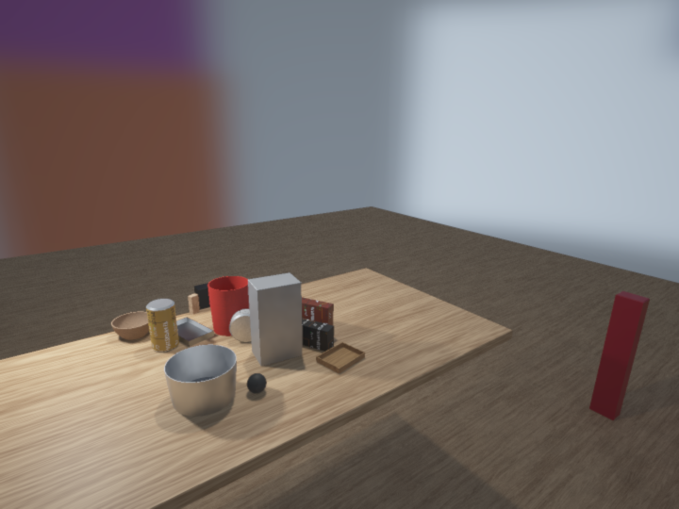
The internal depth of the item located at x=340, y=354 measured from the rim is 1.3 centimetres.
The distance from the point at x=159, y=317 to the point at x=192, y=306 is 23.0 centimetres.
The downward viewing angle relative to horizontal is 18°.
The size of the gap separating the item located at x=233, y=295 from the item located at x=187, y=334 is 1.0 centimetres.
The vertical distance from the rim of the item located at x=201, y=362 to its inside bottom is 7.8 centimetres.
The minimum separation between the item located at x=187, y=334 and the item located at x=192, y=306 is 4.5 centimetres.
